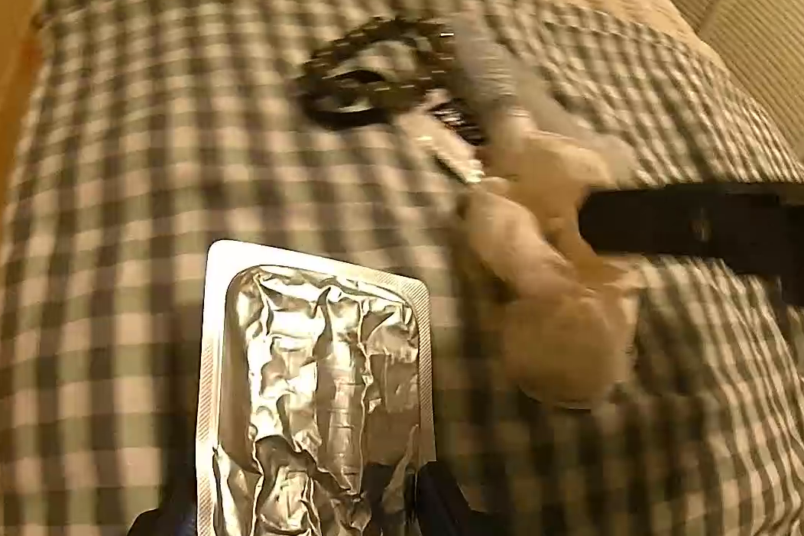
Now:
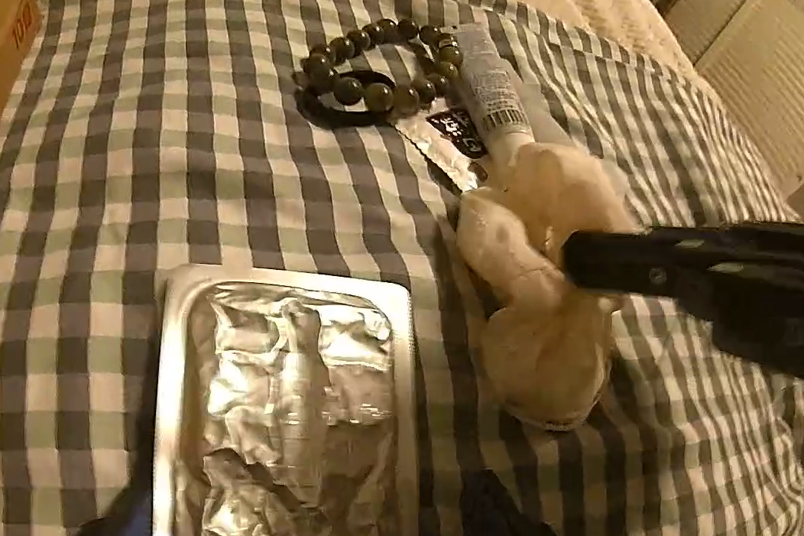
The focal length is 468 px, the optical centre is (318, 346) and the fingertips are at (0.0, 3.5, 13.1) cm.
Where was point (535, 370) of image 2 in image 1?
[551, 350]
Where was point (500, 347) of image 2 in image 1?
[516, 329]
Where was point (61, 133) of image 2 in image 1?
[77, 159]
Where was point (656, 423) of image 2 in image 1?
[675, 394]
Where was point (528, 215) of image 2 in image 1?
[534, 198]
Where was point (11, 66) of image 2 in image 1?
[21, 100]
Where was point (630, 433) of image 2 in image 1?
[649, 406]
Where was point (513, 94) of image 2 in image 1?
[510, 78]
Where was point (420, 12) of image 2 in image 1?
[412, 6]
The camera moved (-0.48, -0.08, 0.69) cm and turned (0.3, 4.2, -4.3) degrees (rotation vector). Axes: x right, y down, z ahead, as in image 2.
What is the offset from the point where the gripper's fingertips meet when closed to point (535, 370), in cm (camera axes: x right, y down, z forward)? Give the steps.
Same point in image 1: (551, 350)
Lens distortion: too large to triangulate
Estimated depth ≈ 13.6 cm
Right of the camera ≈ 6.8 cm
Down from the camera ≈ 0.8 cm
Offset = (right, down, depth) - fingertips = (6.8, 0.8, 13.6) - (0.0, 3.5, 13.1) = (6.8, -2.7, 0.5) cm
Between the fingers? no
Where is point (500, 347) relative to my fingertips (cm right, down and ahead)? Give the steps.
Same point in image 1: (516, 329)
Lens distortion: too large to triangulate
Estimated depth ≈ 14.4 cm
Right of the camera ≈ 5.9 cm
Down from the camera ≈ 0.0 cm
Offset = (right, down, depth) - fingertips = (5.9, 0.0, 14.4) - (0.0, 3.5, 13.1) = (5.9, -3.5, 1.3) cm
Between the fingers? no
